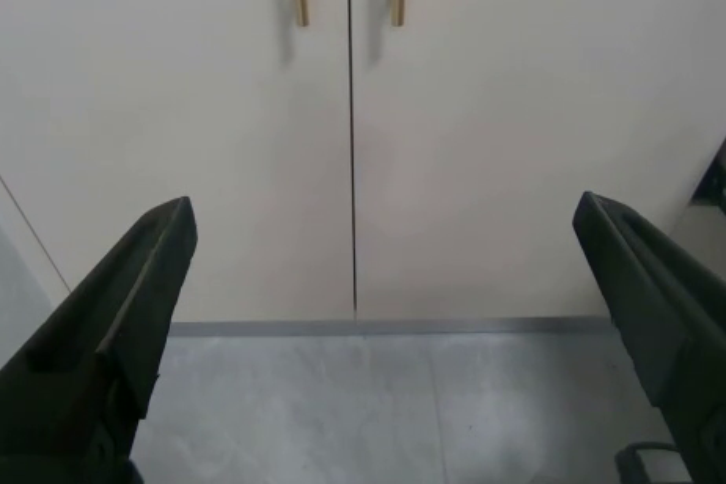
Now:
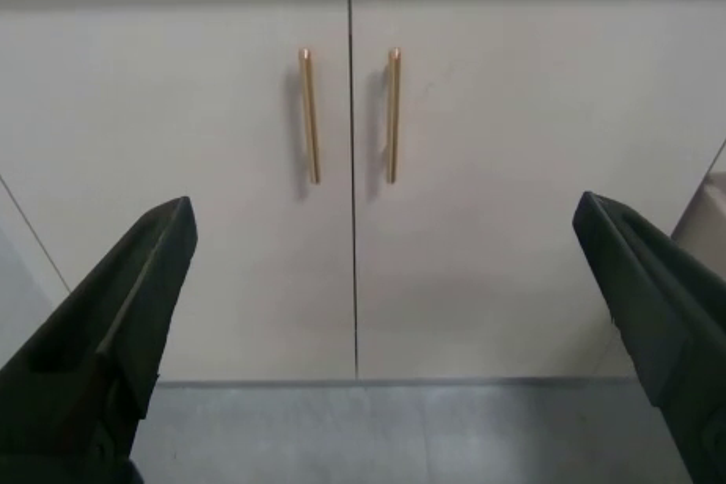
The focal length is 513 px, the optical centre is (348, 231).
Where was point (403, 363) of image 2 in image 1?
[408, 300]
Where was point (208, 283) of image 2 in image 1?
[178, 189]
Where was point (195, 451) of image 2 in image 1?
[171, 405]
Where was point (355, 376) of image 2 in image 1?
[354, 316]
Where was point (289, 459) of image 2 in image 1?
[279, 413]
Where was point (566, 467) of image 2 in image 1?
[594, 420]
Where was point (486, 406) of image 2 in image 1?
[501, 354]
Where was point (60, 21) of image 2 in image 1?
out of view
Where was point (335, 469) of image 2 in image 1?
[331, 423]
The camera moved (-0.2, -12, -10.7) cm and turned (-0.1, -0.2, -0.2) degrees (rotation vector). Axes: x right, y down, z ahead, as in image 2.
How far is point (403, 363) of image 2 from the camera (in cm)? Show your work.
Same point in image 1: (408, 300)
Lens distortion: small
Corrected for the turn = (408, 300) rotated by (0.1, 0.2, 0.2) degrees = (410, 299)
Shift in y = 299 - 363 = -64 px
Pixels from centre = 299 - 231 = 68 px
Depth = (focal length · move down - pixels from centre · move ahead) / shift = (513 · (-12) - 68 · (-10.7)) / (-64) = (-6156 - (-727.6)) / (-64) = -5428.4 / (-64) = 84.8 cm
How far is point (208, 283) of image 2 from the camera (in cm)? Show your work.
Same point in image 1: (178, 189)
Lens distortion: small
Corrected for the turn = (178, 189) rotated by (0.1, 0.2, 0.2) degrees = (180, 188)
Shift in y = 188 - 283 = -95 px
Pixels from centre = 188 - 231 = -43 px
Depth = (focal length · move down - pixels from centre · move ahead) / shift = (513 · (-12) - (-43) · (-10.7)) / (-95) = (-6156 - 460.1) / (-95) = -6616.1 / (-95) = 69.6 cm
